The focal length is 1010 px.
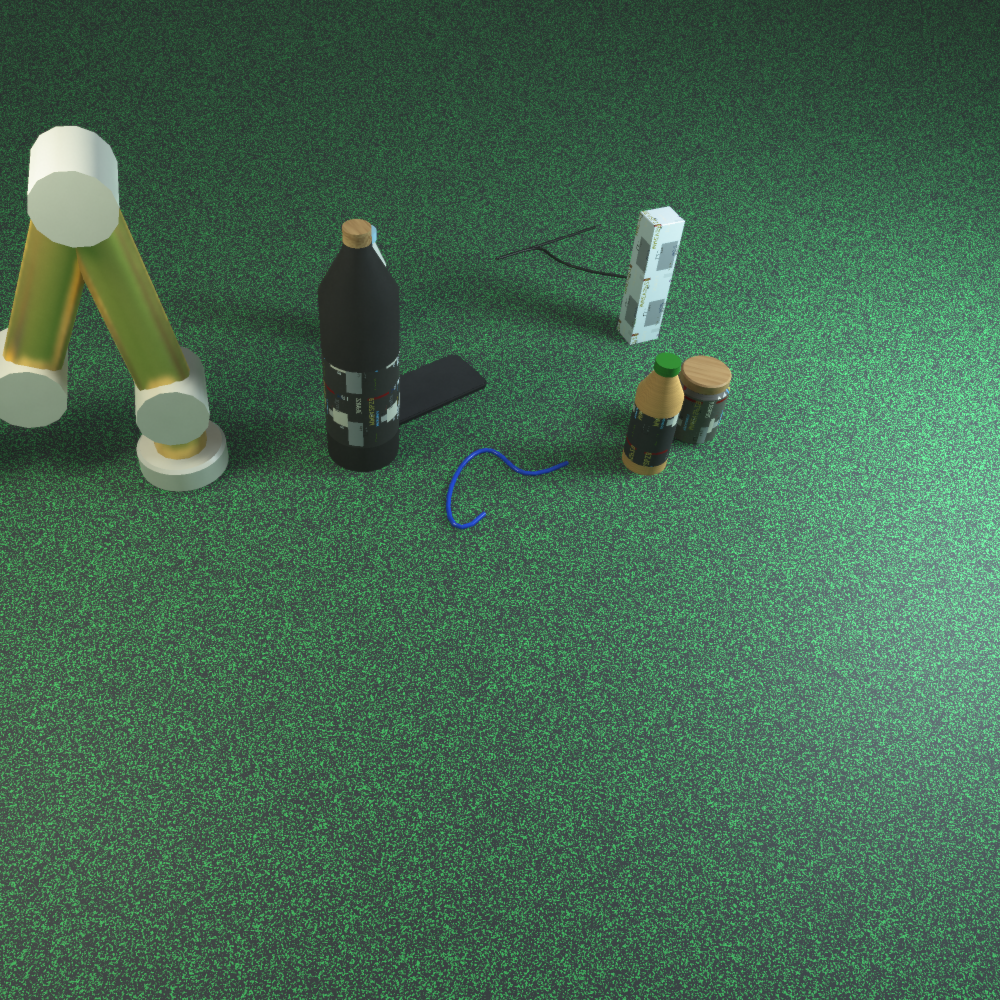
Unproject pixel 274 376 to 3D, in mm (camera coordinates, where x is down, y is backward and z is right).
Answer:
(-164, -1342, -299)

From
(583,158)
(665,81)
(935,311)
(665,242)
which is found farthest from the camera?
(665,81)

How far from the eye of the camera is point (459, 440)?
4.211 feet

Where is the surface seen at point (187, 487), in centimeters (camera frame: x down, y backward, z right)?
(-1.5, -118.0, -36.4)

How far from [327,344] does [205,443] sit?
0.206 m

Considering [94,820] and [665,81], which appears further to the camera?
[665,81]

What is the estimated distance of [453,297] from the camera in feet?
4.903

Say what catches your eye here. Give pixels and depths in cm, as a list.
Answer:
- bottle [654, 417]: 119.6 cm

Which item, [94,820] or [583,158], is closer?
[94,820]

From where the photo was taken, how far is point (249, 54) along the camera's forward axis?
2005 mm

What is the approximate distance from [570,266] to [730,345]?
0.930ft

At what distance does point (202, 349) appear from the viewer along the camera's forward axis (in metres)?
1.369

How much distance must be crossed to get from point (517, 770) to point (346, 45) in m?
1.650

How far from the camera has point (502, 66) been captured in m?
2.055

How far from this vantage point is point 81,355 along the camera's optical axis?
4.401ft

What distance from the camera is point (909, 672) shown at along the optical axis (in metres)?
1.086

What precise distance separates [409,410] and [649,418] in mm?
312

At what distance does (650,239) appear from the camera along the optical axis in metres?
1.325
